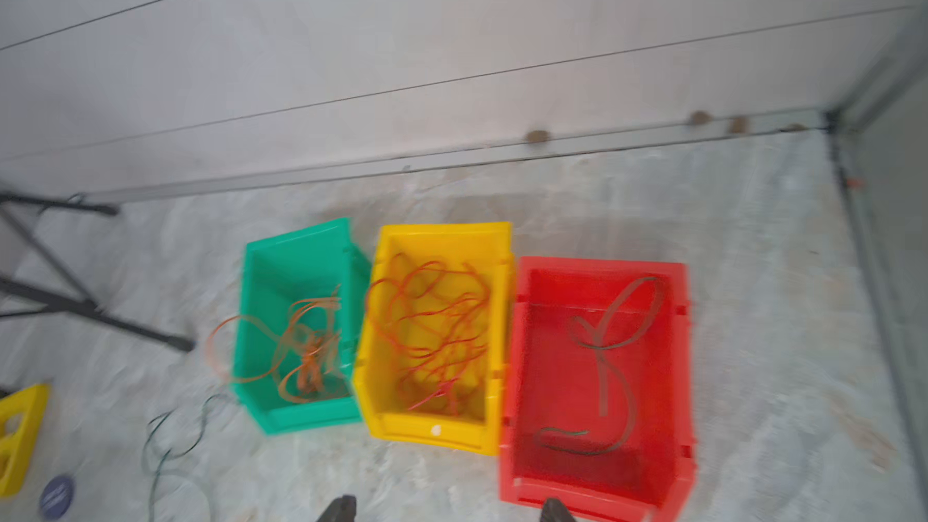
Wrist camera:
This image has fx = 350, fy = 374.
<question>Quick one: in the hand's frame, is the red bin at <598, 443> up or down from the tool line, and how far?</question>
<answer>142 mm down</answer>
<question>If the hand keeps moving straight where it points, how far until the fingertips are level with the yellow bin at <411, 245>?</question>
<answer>270 mm</answer>
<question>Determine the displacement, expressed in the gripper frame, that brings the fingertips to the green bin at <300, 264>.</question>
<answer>161 mm to the left, 39 mm down, 306 mm forward</answer>
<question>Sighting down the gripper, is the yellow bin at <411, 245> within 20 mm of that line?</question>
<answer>no</answer>
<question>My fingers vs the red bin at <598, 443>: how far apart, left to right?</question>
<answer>134 mm to the right</answer>
